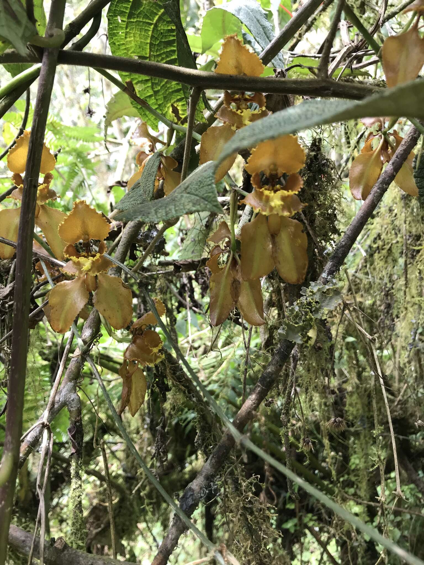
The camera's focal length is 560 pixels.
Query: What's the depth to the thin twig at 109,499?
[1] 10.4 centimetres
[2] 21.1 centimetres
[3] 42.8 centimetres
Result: [3] 42.8 centimetres
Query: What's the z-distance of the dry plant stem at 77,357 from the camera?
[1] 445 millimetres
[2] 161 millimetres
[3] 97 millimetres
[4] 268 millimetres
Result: [1] 445 millimetres
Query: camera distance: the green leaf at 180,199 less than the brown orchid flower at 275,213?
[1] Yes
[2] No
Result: [1] Yes
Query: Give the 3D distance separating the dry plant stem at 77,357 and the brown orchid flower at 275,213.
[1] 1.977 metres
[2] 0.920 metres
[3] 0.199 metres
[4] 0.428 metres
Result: [3] 0.199 metres
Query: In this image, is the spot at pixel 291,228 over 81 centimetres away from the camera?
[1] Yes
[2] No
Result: [2] No
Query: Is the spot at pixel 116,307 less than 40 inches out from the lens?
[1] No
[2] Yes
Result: [2] Yes
